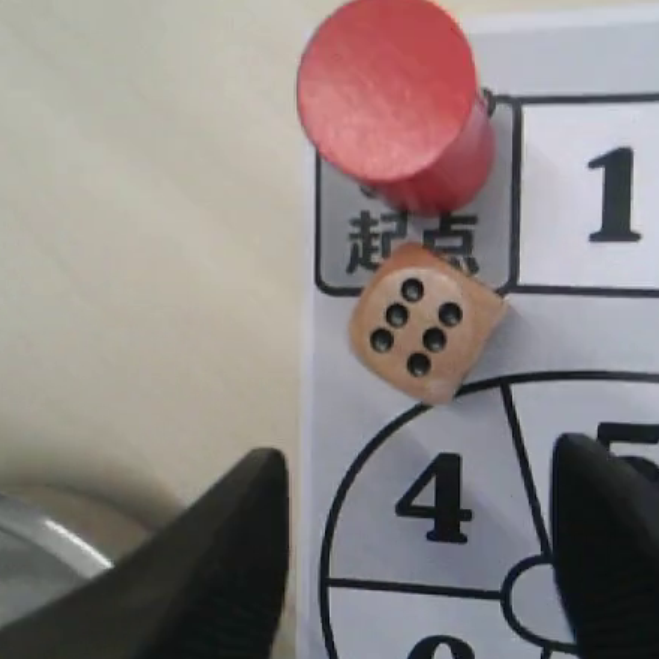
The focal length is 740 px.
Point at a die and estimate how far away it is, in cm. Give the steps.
Pixel: (423, 324)
Endpoints: (385, 379), (455, 268)
Apparent size = √((455 - 385)² + (379 - 268)²) = 131 px
True size ≈ 2.9 cm
Distance = focal length · true size / apparent size = 740 · 2.9 / 131 = 16.4 cm
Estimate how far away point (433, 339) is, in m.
0.165
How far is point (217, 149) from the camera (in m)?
0.202
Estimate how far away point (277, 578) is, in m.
0.111
